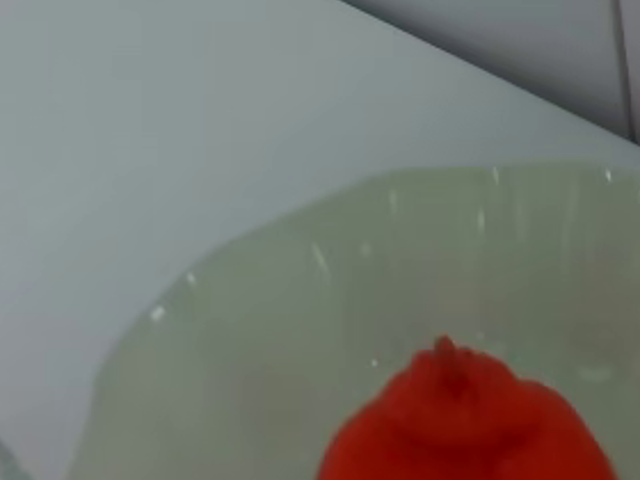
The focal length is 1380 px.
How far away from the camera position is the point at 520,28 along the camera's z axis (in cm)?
60.1

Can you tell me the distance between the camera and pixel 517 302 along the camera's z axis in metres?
0.46

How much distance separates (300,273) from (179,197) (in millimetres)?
145

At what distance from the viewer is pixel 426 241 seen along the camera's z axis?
0.46 meters

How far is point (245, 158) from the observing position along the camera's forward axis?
0.61 m

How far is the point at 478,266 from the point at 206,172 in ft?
0.59

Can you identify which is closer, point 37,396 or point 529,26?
point 37,396

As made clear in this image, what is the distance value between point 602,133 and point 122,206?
205mm

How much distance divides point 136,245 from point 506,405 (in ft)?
0.81

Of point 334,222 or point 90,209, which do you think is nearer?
point 334,222

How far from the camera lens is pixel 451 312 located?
463 mm

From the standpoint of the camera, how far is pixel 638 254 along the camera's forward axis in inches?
17.23

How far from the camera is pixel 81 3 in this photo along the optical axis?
76.7cm

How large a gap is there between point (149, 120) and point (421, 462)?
327mm

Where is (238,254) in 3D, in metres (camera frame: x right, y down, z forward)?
(-0.026, 0.005, 0.456)

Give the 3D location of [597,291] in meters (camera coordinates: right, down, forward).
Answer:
(0.090, 0.017, 0.446)

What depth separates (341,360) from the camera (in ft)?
1.51

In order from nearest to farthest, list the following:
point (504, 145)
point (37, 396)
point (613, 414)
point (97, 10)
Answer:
point (613, 414) < point (37, 396) < point (504, 145) < point (97, 10)

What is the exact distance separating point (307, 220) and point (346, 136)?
143mm

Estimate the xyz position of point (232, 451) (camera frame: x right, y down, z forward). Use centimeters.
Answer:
(-2.7, 6.5, 43.8)

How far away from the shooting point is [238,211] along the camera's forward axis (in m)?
0.57

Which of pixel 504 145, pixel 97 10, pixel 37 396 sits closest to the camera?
pixel 37 396

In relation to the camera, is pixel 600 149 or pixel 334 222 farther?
pixel 600 149
